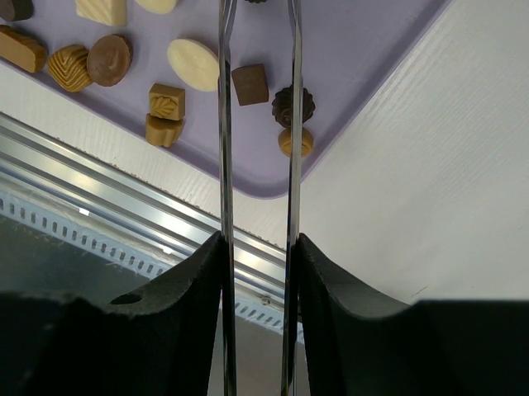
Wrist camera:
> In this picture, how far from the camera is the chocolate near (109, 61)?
~0.209 m
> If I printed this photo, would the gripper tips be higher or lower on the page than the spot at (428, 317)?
higher
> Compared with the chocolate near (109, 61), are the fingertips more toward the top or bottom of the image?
bottom
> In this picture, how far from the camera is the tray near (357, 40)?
~0.198 m
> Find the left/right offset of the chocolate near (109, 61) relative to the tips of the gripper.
left by 0.100 m
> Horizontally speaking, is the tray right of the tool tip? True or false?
true
